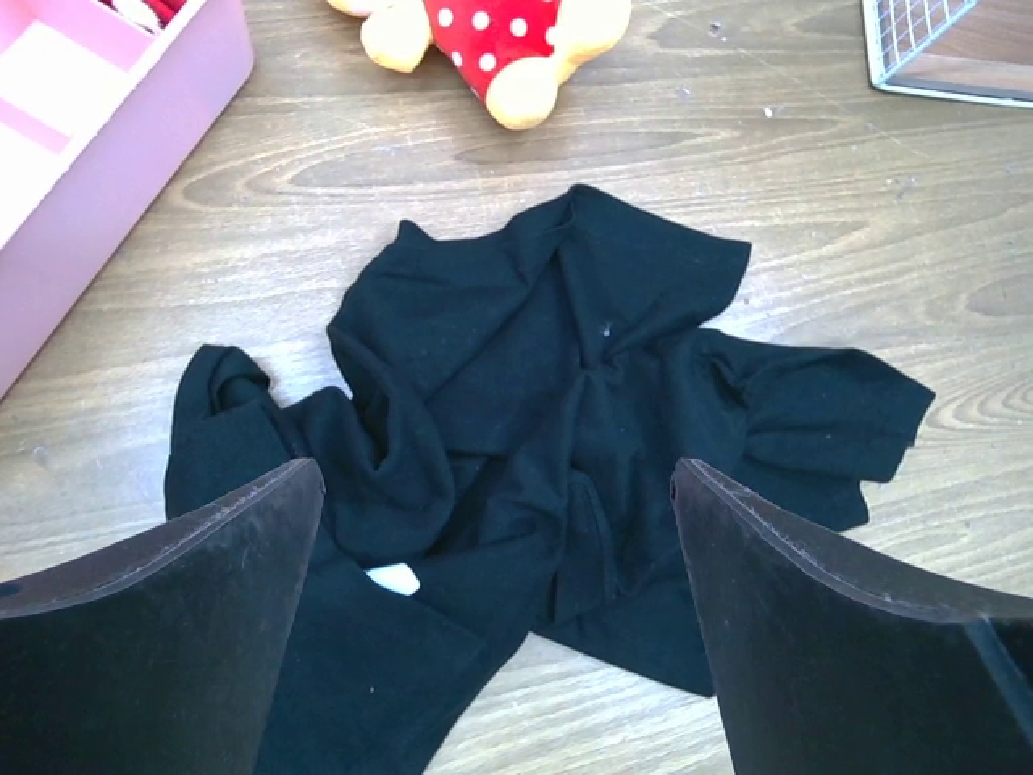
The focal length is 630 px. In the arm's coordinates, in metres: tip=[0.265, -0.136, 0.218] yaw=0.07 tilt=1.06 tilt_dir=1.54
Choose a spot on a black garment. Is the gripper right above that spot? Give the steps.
Black garment: pixel (533, 367)
Where the gripper would land: (449, 493)
Gap right in the picture ≈ 0.047 m
Gap up in the picture ≈ 0.070 m
Picture right, in the arm's axes = (cos(yaw), sin(yaw)) = (cos(0.07), sin(0.07)) = (0.998, 0.070)
Picture up, in the arm's axes = (-sin(yaw), cos(yaw)) = (-0.070, 0.998)
Move = gap right × picture right + gap up × picture up = 0.047 × (0.998, 0.070) + 0.070 × (-0.070, 0.998) = (0.042, 0.073) m
Goal = tip + move = (0.265, -0.136) + (0.042, 0.073) = (0.307, -0.063) m
Distance to move = √(0.042² + 0.073²) = 0.084 m
Lined up (within 0.02 m)? 0.084 ≥ 0.02, so no
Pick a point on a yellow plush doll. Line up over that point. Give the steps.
Yellow plush doll: pixel (514, 49)
Where the gripper would land: (449, 493)
Gap right in the picture ≈ 0.028 m
Gap up in the picture ≈ 0.232 m
Picture right, in the arm's axes = (cos(yaw), sin(yaw)) = (cos(0.07), sin(0.07)) = (0.998, 0.070)
Picture up, in the arm's axes = (-sin(yaw), cos(yaw)) = (-0.070, 0.998)
Move = gap right × picture right + gap up × picture up = 0.028 × (0.998, 0.070) + 0.232 × (-0.070, 0.998) = (0.012, 0.233) m
Goal = tip + move = (0.265, -0.136) + (0.012, 0.233) = (0.277, 0.097) m
Distance to move = √(0.012² + 0.233²) = 0.233 m
Lined up to begin with (within 0.02 m)? 0.233 ≥ 0.02, so no
